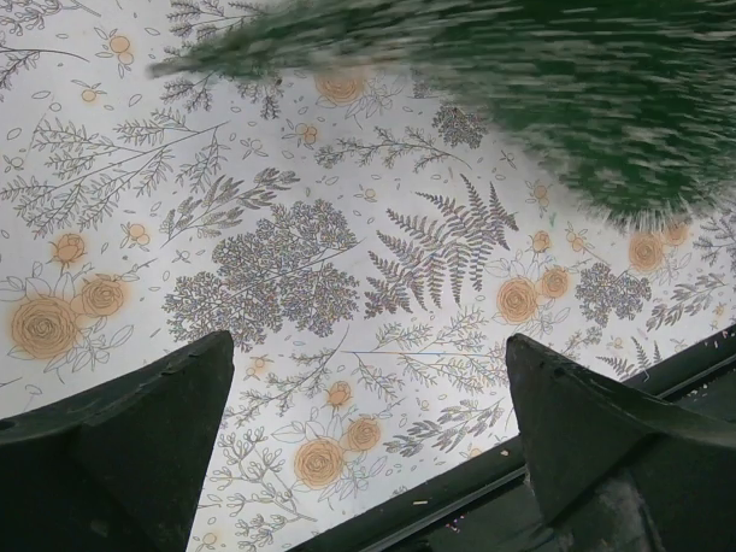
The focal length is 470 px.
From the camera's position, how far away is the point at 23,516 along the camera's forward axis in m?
0.061

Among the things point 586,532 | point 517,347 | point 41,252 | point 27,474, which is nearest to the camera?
point 27,474

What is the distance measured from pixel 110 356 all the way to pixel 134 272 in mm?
61

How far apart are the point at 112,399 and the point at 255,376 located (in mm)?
277

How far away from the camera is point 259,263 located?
1.170ft

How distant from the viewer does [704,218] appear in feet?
1.518

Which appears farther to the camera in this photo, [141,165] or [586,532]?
[141,165]

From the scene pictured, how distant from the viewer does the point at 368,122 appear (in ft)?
1.234

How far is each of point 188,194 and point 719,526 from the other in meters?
0.347

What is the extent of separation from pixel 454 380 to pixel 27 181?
0.350 metres

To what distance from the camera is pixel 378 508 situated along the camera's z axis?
0.384m

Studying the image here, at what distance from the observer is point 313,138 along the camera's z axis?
365 millimetres

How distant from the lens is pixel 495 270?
405 millimetres

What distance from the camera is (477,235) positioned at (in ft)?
1.315

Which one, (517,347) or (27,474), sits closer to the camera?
(27,474)

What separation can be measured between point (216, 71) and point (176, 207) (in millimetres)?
105

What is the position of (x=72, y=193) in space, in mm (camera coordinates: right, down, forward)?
(-204, -57, 325)

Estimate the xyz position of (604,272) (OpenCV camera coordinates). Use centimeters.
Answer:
(22.0, -0.3, 43.4)

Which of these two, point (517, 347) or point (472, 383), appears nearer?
point (517, 347)

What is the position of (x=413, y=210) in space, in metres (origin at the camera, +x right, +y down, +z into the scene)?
(0.038, -0.054, 0.387)

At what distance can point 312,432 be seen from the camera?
14.47 inches

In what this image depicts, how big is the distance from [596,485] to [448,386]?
0.314m

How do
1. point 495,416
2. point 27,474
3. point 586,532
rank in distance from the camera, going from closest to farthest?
point 27,474, point 586,532, point 495,416
